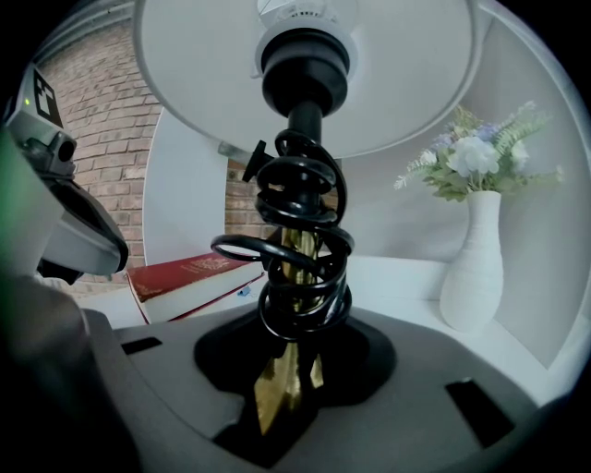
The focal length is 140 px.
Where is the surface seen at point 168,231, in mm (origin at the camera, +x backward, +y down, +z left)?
(-265, -6, 305)

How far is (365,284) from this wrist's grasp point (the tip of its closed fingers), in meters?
0.208

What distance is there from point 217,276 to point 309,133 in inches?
9.85

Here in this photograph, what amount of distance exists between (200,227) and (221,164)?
20.7 cm

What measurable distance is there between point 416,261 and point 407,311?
0.098 m

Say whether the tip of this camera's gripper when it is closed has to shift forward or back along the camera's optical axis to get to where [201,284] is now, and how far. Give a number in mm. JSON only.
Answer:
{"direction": "forward", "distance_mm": 87}

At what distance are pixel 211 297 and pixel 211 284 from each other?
24 mm

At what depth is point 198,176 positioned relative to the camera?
0.323 m

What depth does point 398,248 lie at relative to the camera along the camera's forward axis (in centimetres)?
50.9

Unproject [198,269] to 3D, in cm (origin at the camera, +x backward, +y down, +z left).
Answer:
(-24.0, 7.0, 19.6)

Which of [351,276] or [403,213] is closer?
[351,276]

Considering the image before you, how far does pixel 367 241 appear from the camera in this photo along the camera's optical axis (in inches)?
25.50

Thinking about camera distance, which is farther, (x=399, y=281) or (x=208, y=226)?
(x=208, y=226)

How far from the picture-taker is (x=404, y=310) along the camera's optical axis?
7.21 inches

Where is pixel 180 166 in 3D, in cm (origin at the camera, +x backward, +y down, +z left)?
(-27.2, -16.9, 29.2)

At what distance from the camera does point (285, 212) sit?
7.0cm

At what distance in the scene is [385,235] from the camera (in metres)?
0.562

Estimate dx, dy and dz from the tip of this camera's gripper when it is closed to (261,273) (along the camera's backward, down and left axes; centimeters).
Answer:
(-23.8, 4.9, 8.2)

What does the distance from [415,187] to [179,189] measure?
0.777 metres

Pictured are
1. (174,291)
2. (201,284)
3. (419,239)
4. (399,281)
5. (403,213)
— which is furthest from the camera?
(403,213)

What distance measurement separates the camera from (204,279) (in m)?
0.199

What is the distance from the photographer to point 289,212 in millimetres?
70

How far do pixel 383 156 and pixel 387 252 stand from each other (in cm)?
45.0

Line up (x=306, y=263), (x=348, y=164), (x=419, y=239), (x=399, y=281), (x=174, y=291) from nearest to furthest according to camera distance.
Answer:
(x=306, y=263)
(x=174, y=291)
(x=399, y=281)
(x=419, y=239)
(x=348, y=164)

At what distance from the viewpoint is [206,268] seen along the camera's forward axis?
25.0 cm

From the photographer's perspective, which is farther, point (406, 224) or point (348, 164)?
point (348, 164)

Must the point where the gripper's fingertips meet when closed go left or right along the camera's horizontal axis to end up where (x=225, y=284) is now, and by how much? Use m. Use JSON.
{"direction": "left", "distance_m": 0.126}
